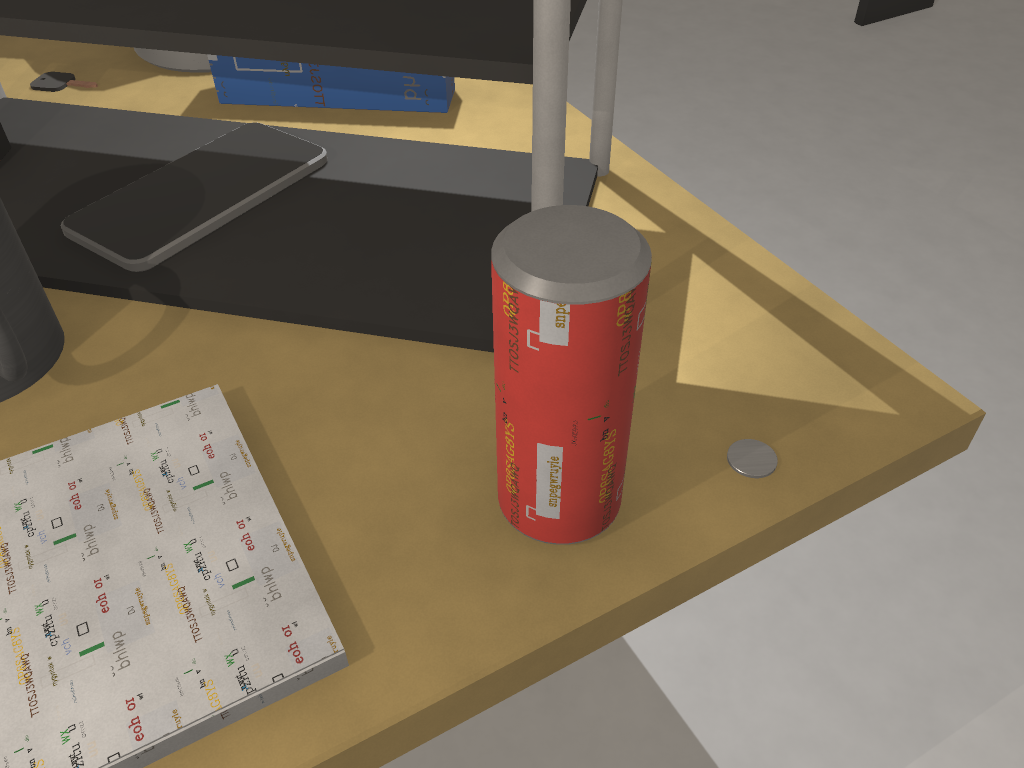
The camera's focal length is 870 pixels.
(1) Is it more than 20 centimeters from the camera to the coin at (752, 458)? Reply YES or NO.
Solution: YES
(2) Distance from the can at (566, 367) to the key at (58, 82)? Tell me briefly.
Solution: Around 57.9 centimeters, point to point.
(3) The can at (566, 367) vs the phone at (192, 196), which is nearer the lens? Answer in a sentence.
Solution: Pretty sure it's the can.
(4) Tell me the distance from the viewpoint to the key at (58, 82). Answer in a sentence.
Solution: I'd say 67.5 centimeters.
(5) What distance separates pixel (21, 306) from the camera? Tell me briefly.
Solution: Approximately 41.6 centimeters.
